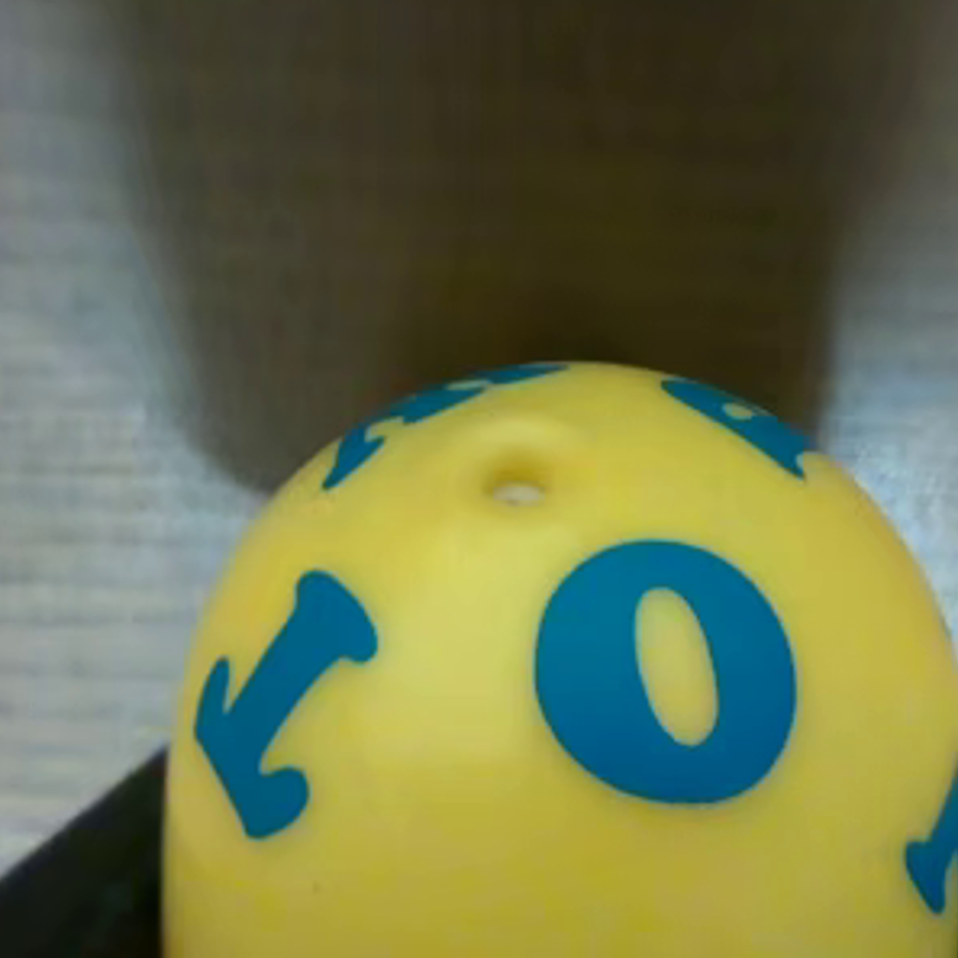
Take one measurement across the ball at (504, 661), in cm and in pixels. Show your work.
Real span ~ 5.2 cm
Opposite edges: (188, 661), (953, 661)
Span in the image = 953 - 188 = 765 px
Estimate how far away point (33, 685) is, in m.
0.124
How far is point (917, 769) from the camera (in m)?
0.066
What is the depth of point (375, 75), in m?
0.089
